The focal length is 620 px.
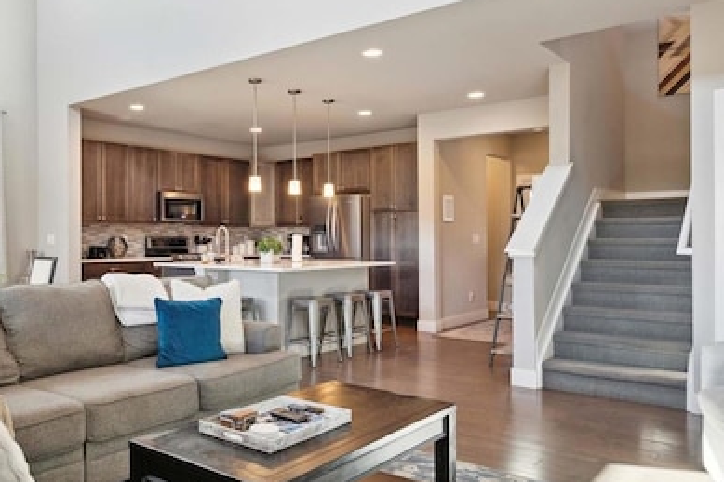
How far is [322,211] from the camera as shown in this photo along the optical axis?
8.86 metres

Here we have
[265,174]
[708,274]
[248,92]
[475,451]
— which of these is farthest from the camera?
[265,174]

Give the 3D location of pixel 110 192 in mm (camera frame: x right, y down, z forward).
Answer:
(-3255, -628, 7665)

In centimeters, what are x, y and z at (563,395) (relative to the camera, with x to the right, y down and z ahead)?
(148, 117, 490)

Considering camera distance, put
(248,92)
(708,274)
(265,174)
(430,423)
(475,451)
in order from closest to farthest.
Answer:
(430,423) < (475,451) < (708,274) < (248,92) < (265,174)

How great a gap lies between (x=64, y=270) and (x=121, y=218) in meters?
1.38

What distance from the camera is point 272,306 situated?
5.60m

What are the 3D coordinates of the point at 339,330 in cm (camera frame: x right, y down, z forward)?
(-25, 91, 634)

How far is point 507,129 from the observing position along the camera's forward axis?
7274mm

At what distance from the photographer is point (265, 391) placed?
3.41 metres

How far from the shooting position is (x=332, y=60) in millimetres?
5235

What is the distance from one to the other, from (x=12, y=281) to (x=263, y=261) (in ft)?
10.2

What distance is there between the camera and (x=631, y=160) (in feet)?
26.5

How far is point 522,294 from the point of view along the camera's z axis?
520 centimetres

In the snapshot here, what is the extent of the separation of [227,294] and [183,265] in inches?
109

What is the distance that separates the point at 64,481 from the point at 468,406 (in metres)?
2.83

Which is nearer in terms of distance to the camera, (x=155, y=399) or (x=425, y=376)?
(x=155, y=399)

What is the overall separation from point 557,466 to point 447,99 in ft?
15.1

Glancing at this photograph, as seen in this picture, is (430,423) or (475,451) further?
(475,451)

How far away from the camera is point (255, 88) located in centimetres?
612

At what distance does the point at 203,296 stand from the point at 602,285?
12.4 feet

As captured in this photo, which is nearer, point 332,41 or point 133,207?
point 332,41

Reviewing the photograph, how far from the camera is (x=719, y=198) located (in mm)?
4356
